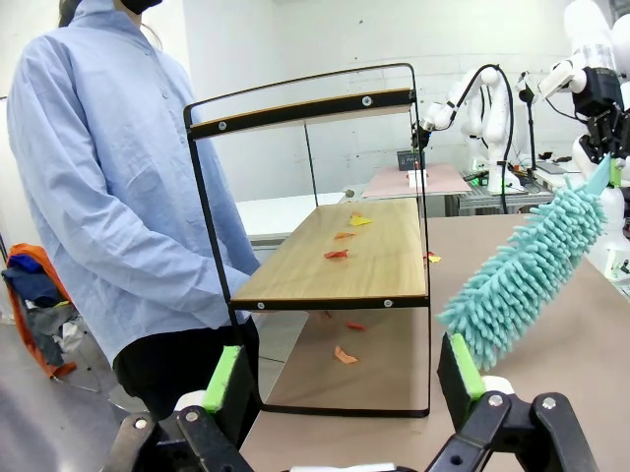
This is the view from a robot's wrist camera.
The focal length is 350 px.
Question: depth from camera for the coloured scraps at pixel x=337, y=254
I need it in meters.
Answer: Close to 0.441 m.

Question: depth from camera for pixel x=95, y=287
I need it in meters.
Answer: Close to 0.437 m.

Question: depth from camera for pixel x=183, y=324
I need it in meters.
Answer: Close to 0.477 m.

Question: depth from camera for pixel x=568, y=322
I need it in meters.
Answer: Close to 0.467 m.

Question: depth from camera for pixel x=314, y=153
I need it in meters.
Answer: Close to 3.456 m.

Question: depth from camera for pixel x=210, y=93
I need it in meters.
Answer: Close to 1.913 m.

